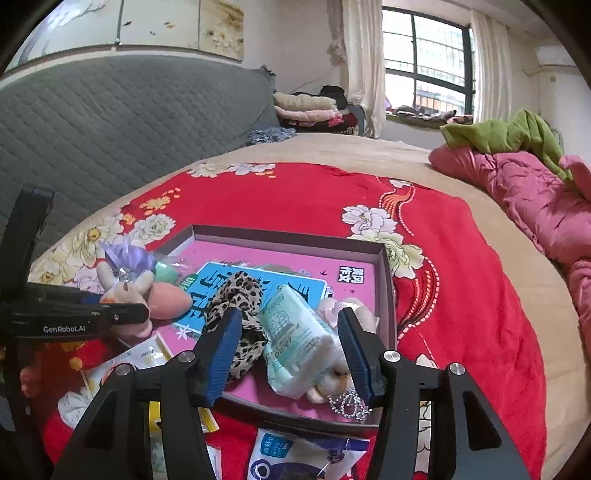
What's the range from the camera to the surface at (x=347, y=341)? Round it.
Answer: 10 cm.
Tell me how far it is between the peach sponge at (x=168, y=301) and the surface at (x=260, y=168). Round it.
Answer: 52 cm.
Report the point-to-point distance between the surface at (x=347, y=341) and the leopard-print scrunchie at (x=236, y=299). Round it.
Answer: 12 cm.
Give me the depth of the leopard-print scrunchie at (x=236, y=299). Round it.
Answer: 19 cm.
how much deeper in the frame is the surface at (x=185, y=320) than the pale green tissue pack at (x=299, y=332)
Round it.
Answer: 7 cm.
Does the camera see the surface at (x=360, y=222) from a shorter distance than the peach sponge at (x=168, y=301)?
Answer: No.
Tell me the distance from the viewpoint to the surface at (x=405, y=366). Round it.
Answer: 7 cm.
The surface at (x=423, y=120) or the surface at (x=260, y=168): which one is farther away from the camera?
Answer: The surface at (x=423, y=120).
